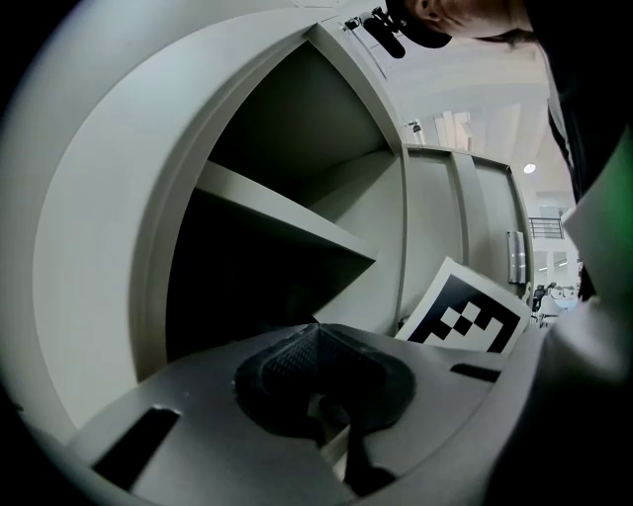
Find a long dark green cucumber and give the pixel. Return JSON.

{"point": null}

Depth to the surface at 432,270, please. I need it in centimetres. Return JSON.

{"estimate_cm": 19.0}

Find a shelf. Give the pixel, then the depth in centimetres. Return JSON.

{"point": [287, 222], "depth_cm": 11.8}

